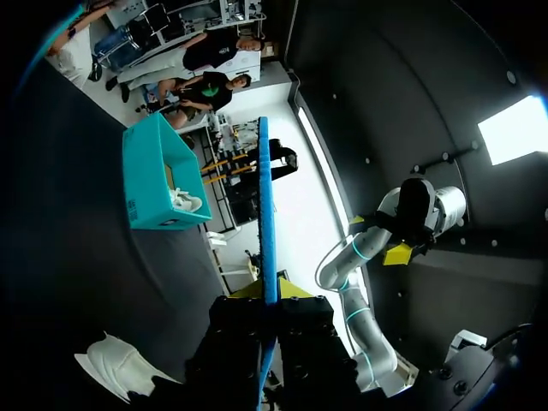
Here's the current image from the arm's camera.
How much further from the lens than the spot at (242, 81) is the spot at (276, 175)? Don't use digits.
sixty-seven centimetres
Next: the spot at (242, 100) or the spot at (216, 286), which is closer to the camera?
the spot at (216, 286)
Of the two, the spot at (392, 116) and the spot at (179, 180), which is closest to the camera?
the spot at (179, 180)
